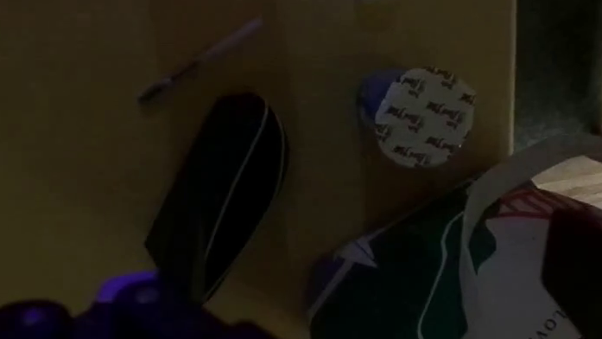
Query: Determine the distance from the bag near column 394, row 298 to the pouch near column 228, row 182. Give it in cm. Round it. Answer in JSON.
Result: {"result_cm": 20}
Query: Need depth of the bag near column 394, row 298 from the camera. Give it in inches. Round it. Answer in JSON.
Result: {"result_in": 24}
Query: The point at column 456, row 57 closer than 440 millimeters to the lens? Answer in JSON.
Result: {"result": false}
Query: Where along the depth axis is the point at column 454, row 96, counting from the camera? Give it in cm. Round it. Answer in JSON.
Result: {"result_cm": 59}
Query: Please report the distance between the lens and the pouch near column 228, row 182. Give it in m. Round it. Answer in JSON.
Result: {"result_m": 0.53}
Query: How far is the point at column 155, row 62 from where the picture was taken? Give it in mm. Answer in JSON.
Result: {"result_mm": 592}
